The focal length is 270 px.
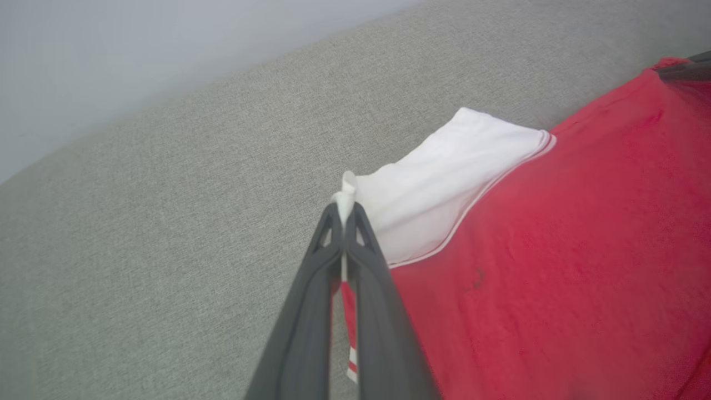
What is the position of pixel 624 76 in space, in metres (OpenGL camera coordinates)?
(0.278, 0.118, -0.267)

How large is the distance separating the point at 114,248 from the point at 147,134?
0.403 feet

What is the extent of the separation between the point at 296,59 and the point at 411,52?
0.428ft

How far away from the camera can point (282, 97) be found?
0.283m

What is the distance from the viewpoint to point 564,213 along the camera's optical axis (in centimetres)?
21.0

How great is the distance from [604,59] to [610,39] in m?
0.041

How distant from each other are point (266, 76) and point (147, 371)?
11.19 inches

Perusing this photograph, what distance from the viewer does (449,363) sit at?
174mm

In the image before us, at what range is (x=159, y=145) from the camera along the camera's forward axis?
0.268 metres

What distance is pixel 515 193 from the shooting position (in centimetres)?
21.5

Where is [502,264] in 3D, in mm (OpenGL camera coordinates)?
(108, -54, -197)

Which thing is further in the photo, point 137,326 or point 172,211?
point 172,211

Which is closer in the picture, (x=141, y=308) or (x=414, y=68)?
(x=141, y=308)

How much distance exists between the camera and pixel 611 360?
176 millimetres

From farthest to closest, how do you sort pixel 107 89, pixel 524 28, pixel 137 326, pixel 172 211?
1. pixel 107 89
2. pixel 524 28
3. pixel 172 211
4. pixel 137 326

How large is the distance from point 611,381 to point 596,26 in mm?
363

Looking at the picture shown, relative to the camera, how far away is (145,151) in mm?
267

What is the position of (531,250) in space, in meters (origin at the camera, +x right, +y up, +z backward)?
(0.131, -0.044, -0.200)

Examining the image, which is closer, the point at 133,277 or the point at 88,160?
the point at 133,277

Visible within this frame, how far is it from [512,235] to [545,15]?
0.290 m

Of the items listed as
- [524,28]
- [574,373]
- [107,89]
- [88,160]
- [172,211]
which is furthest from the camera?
[107,89]

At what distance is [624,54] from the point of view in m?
0.282

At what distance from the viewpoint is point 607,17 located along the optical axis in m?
0.310
